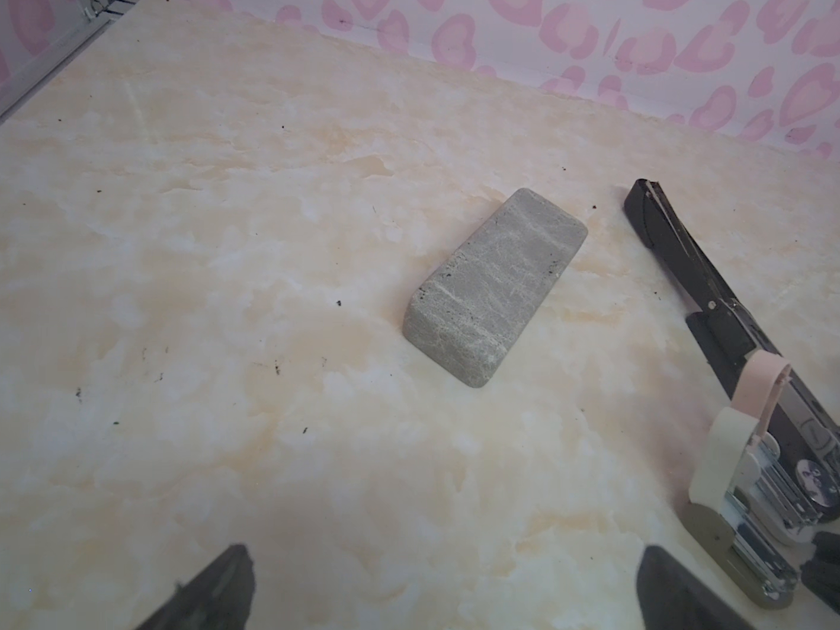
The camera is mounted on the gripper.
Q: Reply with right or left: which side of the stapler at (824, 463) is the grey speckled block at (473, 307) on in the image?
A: left
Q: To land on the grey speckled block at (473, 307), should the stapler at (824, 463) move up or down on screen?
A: up
